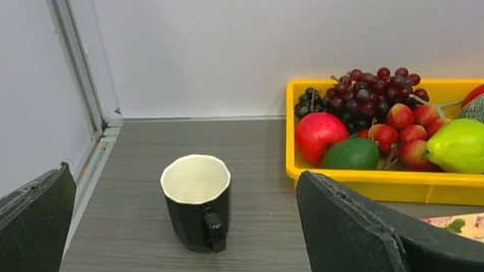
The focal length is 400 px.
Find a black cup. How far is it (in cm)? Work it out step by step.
Pixel: (197, 184)
Opposite edges: (195, 155), (195, 251)
Size in the image = 251 − 155 = 96 px
Real size ≈ 12.1 cm
Depth = focal length × real size / size in the image = 400 × 12.1 / 96 = 50.4 cm
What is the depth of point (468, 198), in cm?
50.9
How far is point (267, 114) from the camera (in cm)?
74.9
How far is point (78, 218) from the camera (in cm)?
59.4
